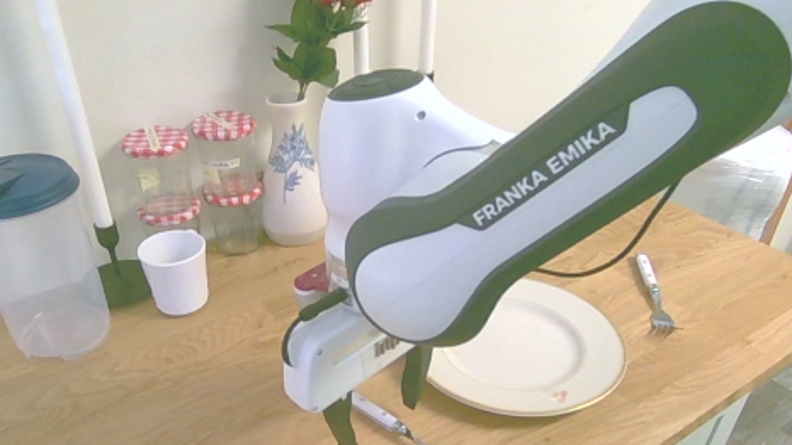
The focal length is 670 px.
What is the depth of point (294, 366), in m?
0.538
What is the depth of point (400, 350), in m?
0.606
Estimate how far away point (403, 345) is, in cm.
60.6
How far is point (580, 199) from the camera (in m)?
0.323
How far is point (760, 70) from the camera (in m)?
0.271
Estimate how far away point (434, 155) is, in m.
0.456
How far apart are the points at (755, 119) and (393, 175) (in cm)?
23.0
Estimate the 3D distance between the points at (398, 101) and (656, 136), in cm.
18.8
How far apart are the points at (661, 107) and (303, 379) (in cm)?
33.1
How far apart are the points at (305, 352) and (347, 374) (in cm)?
5.7
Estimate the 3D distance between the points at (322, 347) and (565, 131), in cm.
27.2
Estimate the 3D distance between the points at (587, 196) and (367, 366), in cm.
29.6
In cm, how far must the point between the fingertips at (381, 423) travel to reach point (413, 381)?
5.4
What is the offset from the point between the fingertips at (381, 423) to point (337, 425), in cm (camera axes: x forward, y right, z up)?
-4.8, -4.4, 0.6
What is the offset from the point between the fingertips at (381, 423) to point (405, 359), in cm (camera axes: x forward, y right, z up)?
-1.2, 2.3, 6.6
